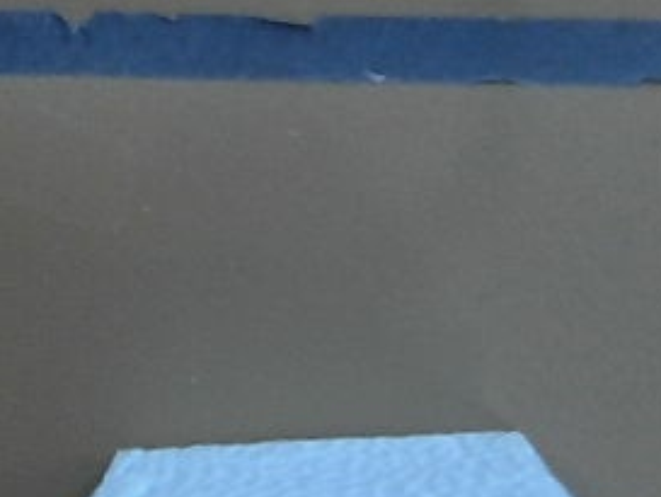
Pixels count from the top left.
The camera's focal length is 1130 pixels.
range to the spot at x=105, y=158	16.7 centimeters
the spot at x=536, y=166 depth value	16.8 centimeters
distance from camera to the spot at x=432, y=311	17.0 centimeters
the spot at x=391, y=69 distance to camera	16.6 centimeters
the spot at x=642, y=151 distance to camera	16.8 centimeters
distance from camera to the spot at x=299, y=473	15.3 centimeters
range the spot at x=105, y=158 to the spot at x=550, y=178	6.6 centimeters
distance camera to the spot at x=550, y=178	16.8 centimeters
